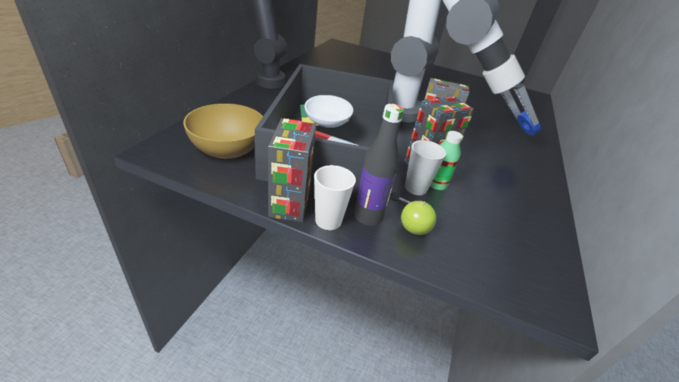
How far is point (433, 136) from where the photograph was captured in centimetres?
77.0

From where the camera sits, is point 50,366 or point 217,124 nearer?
point 217,124

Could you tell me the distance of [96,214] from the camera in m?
1.812

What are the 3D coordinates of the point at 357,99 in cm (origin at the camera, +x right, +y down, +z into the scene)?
(5.0, -25.8, 100.2)

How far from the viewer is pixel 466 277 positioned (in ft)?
2.014

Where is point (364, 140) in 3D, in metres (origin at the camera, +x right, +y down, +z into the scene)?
(0.066, -0.132, 0.927)

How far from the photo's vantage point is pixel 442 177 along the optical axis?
2.569 feet

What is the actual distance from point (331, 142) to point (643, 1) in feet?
2.725

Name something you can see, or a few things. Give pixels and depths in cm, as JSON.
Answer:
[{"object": "bottle", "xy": [380, 170], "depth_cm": 60.3}, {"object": "cup", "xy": [423, 166], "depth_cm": 72.3}]

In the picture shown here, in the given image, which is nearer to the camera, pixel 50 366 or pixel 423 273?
pixel 423 273

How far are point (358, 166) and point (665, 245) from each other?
47.2 centimetres

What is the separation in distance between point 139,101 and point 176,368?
96.7 centimetres

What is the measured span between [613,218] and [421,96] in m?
0.724

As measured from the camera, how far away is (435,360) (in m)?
1.440

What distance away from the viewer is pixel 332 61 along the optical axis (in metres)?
1.370

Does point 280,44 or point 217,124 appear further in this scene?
point 280,44

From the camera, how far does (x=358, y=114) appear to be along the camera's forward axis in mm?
1028

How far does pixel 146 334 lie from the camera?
4.504 feet
